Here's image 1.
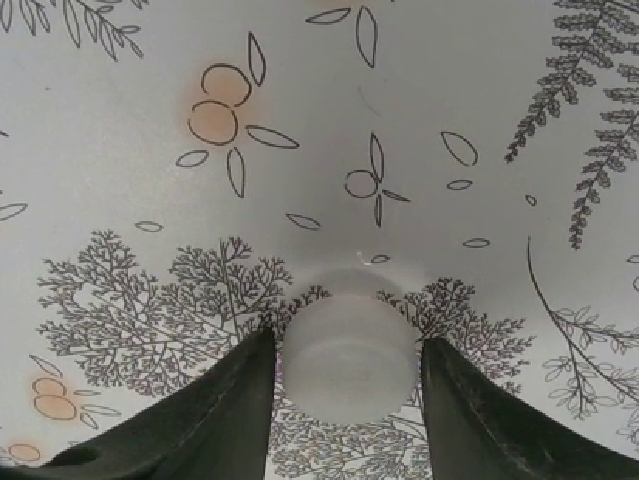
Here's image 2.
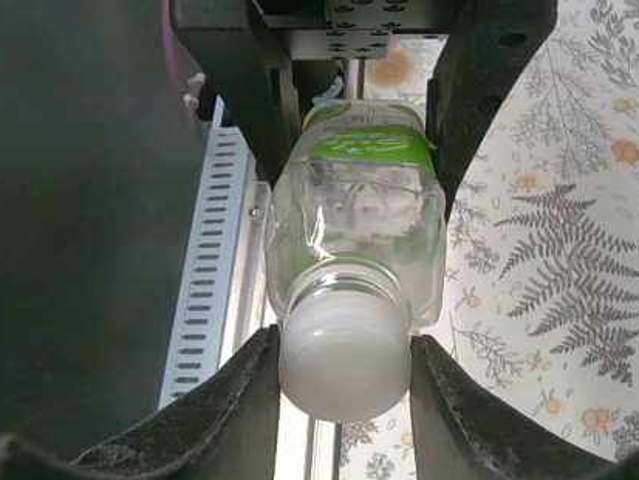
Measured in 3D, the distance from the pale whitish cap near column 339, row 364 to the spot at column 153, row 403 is 33.9 centimetres.
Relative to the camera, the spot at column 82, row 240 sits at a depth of 52.2 centimetres.
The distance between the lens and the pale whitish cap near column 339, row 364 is 13.6 centimetres.
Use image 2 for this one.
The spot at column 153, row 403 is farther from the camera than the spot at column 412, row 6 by 25.9 centimetres.
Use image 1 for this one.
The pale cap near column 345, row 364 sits 13.4 centimetres from the camera.
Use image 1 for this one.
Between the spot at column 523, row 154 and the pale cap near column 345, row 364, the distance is 5.9 centimetres.
